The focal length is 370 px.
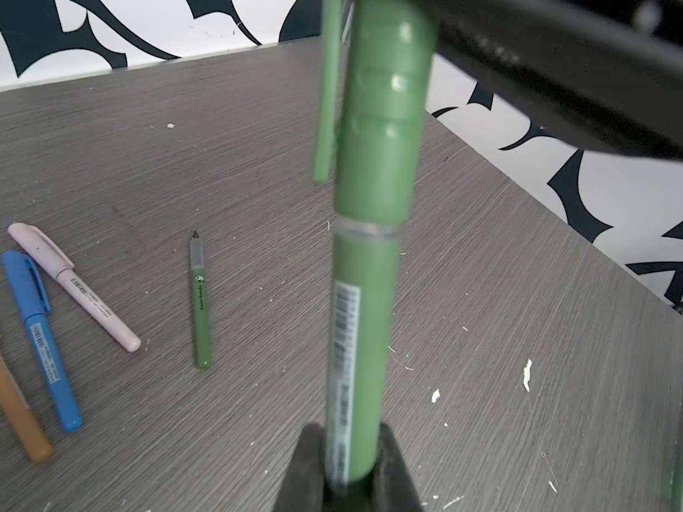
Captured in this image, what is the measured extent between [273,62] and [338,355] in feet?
1.998

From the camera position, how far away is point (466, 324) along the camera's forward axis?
0.393 m

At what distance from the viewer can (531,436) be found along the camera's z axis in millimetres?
344

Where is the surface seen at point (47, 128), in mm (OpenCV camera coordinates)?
(-300, -122, 368)

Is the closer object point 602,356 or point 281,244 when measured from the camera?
point 281,244

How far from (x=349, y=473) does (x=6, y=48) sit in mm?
533

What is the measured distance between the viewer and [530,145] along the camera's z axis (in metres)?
0.621

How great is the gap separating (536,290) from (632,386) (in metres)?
0.134

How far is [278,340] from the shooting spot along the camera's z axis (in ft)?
1.042

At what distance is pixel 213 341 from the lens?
301 millimetres

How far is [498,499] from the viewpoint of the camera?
303mm

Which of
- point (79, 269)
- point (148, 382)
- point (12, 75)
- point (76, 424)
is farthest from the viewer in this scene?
point (12, 75)

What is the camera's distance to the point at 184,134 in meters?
0.425

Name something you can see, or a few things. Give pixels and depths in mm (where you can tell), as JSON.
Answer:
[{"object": "green pen", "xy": [364, 320]}, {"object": "table", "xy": [545, 291], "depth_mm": 463}, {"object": "green cap", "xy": [378, 119]}]

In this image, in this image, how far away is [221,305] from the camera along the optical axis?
0.320 m

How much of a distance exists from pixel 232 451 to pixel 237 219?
7.97 inches

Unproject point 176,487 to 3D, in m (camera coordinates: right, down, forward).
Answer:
(-0.105, 0.138, 0.242)
